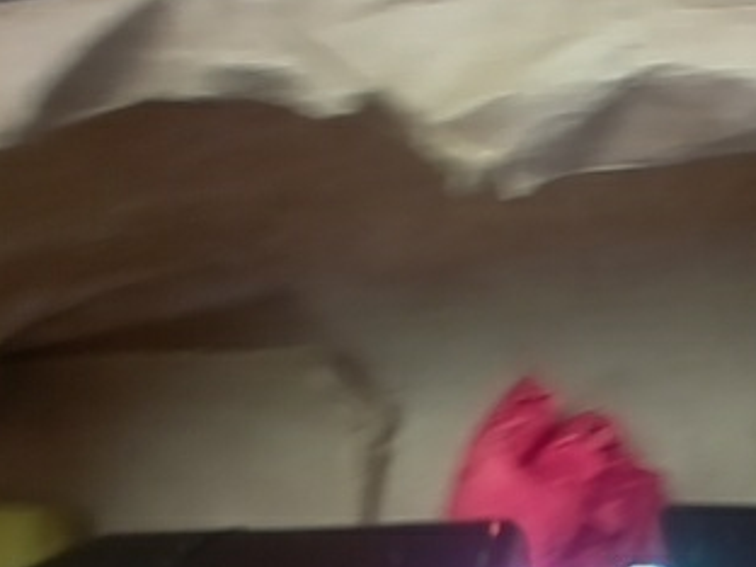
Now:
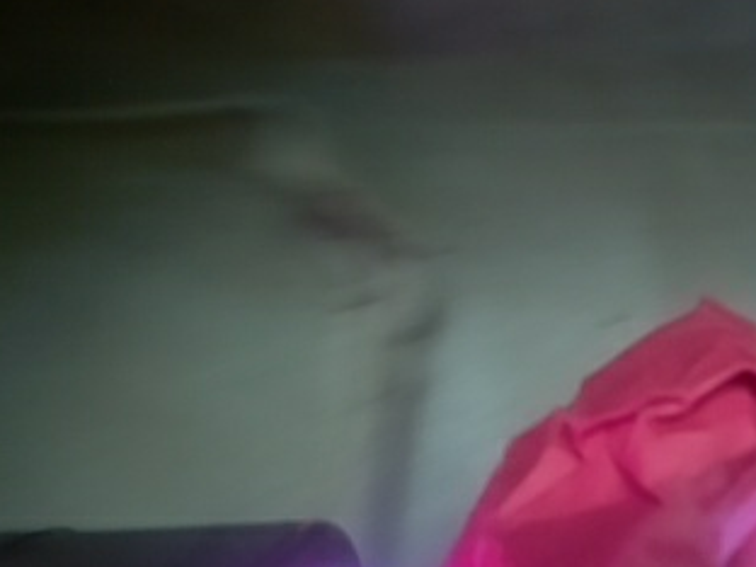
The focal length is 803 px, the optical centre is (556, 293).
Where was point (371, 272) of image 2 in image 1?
[360, 407]
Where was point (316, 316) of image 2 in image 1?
[334, 431]
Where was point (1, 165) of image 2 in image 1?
[177, 361]
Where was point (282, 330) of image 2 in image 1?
[318, 439]
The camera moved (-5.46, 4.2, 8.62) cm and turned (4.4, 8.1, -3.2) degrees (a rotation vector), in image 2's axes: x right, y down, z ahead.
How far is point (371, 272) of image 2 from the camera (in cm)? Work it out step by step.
Match in image 1: (360, 407)
Lens distortion: small
With the camera's turn undone = (360, 407) rotated by (-4.4, -8.1, 3.2) degrees = (222, 463)
Disparity in y = 463 - 272 = 191 px
Pixels from centre = 463 - 293 = 170 px
Depth = (focal length * move down - pixels from centre * move ahead) / disparity = (803 * 4.2 - 170 * 8.62) / 191 = (3372.6 - 1465.4) / 191 = 1907.2 / 191 = 10.0 cm
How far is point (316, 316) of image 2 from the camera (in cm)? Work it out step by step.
Match in image 1: (334, 431)
Lens distortion: small
With the camera's turn undone = (334, 431) rotated by (-4.4, -8.1, 3.2) degrees = (191, 488)
Disparity in y = 488 - 316 = 172 px
Pixels from centre = 488 - 293 = 195 px
Depth = (focal length * move down - pixels from centre * move ahead) / disparity = (803 * 4.2 - 195 * 8.62) / 172 = (3372.6 - 1680.9) / 172 = 1691.7 / 172 = 9.8 cm
